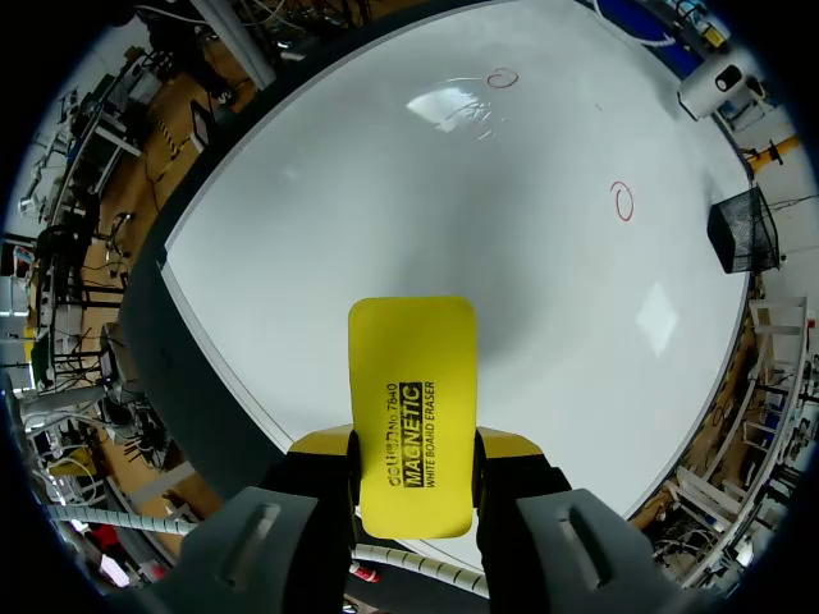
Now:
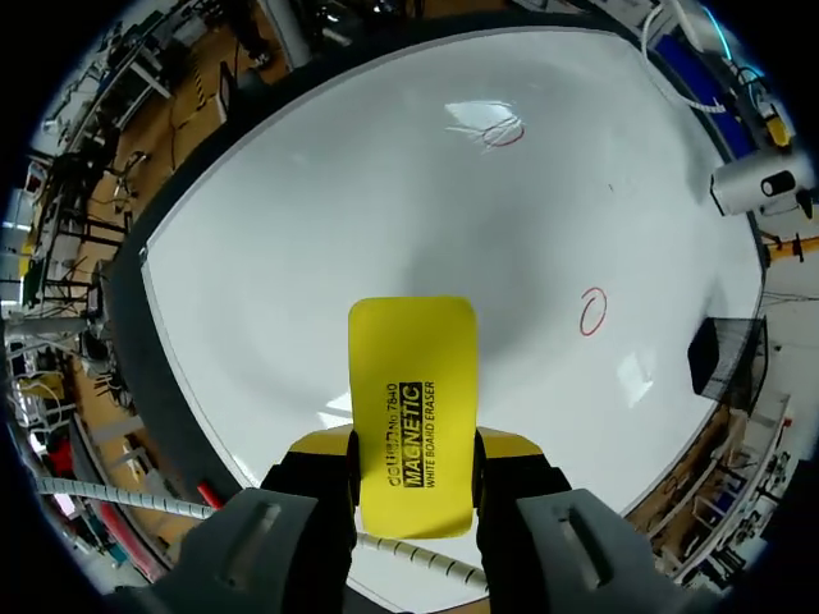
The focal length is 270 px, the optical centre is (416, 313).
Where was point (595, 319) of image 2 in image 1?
[627, 207]
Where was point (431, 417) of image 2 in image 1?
moved
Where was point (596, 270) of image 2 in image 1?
[613, 168]
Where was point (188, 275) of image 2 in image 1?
[223, 253]
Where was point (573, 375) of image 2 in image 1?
[629, 256]
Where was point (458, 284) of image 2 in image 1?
[513, 189]
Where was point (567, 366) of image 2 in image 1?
[622, 248]
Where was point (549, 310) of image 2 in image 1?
[591, 201]
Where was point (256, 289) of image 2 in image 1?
[311, 237]
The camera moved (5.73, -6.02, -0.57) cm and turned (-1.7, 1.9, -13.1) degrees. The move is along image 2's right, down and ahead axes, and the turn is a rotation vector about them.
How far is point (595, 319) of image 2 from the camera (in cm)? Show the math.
Match in image 1: (627, 207)
Lens distortion: too large to triangulate
Depth by eye ≈ 18.2 cm
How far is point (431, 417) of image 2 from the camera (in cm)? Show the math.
Match in image 1: it moved, so can't triangulate
Depth by eye ≈ 8.8 cm
